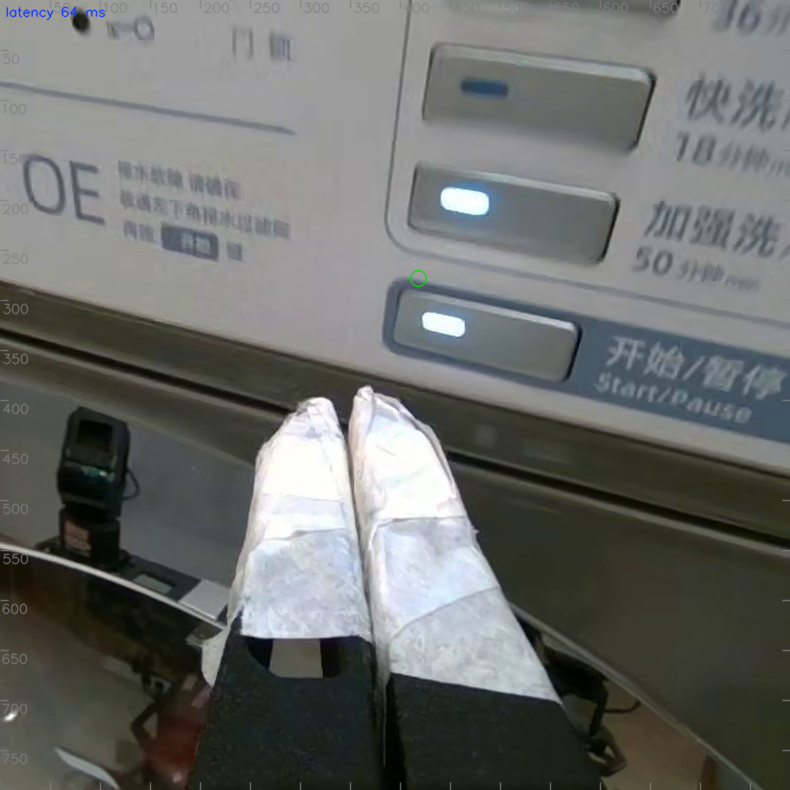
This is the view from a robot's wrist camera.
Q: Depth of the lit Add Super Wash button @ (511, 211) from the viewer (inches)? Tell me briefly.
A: I'd say 5.0 inches.
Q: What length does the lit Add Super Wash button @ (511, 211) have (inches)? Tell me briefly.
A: I make the lit Add Super Wash button @ (511, 211) about 1.2 inches.
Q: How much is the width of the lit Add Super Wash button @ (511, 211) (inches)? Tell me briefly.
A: Just about 0.4 inches.
